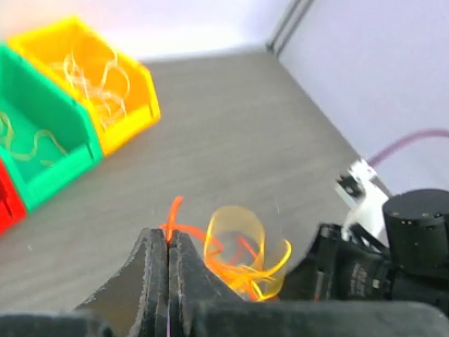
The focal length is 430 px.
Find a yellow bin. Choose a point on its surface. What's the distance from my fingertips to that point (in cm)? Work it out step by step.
Where the fingertips would meet: at (166, 243), depth ~ 14.9 cm
Yellow bin: at (113, 85), depth ~ 59.1 cm
Forward = object depth - fingertip depth = 59.1 - 14.9 = 44.2 cm
Right of the fingertips ~ -8.3 cm
Down from the fingertips ~ -16.3 cm
Straight-line distance = sqrt(forward**2 + right**2 + down**2) = sqrt(44.2**2 + (-8.3)**2 + (-16.3)**2) = 47.8 cm
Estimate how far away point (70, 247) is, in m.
0.473
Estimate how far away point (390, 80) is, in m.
0.722
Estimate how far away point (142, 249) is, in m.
0.122
